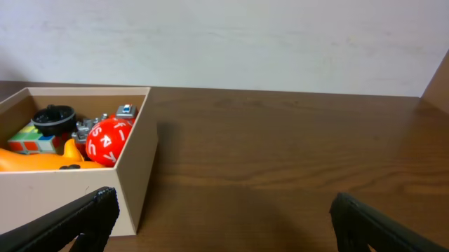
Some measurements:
Input: Camera view: the multicoloured plastic puzzle cube left or right of the gripper?
Output: left
Input: How much farther forward along the gripper's pointing direction is the yellow duck toy than the fingertips?
Output: 14.2 cm
Input: L/R offset to the red ball from the tips?
Output: left 13.7 cm
Input: Sideways move to line up with the yellow duck toy, please.
Output: left 23.5 cm
Input: If we only count the gripper's forward direction, how far is the multicoloured plastic puzzle cube from the fingertips?
Output: 19.3 cm
